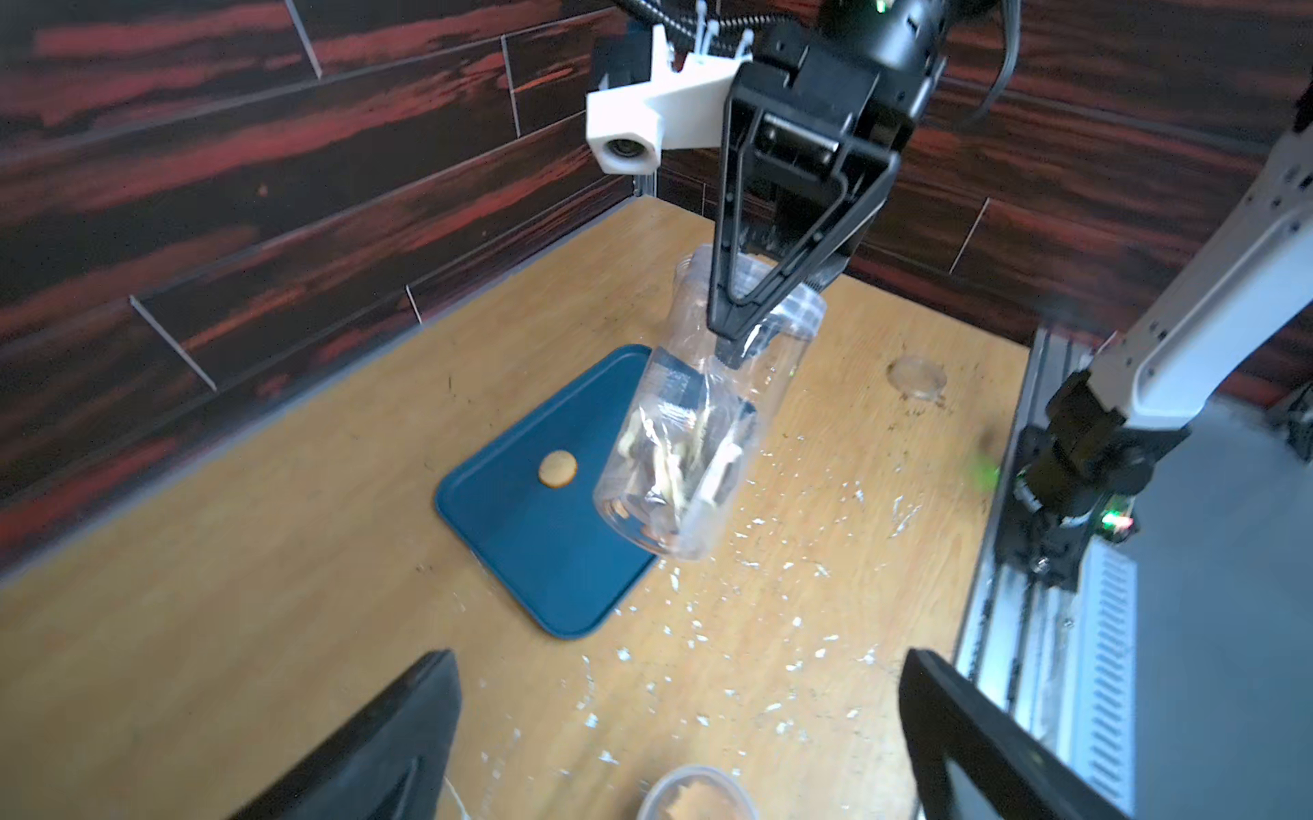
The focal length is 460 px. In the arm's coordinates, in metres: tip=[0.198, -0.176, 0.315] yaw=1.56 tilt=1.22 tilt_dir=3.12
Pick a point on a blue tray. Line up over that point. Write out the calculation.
Blue tray: pixel (535, 531)
Spot straight below the gripper: (657, 816)
Gap right in the picture ≈ -0.121 m
Gap up in the picture ≈ 0.199 m
Picture right, in the arm's axes = (cos(yaw), sin(yaw)) = (cos(1.56), sin(1.56)) = (0.011, 1.000)
Picture up, in the arm's axes = (-sin(yaw), cos(yaw)) = (-1.000, 0.011)
Move = gap right × picture right + gap up × picture up = -0.121 × (0.011, 1.000) + 0.199 × (-1.000, 0.011) = (-0.200, -0.119) m
Target = tip + move = (0.198, -0.176) + (-0.200, -0.119) = (-0.002, -0.295) m
Distance to move = √((-0.200)² + (-0.119)²) = 0.233 m
Already lined up (within 0.02 m)? 0.233 ≥ 0.02, so no
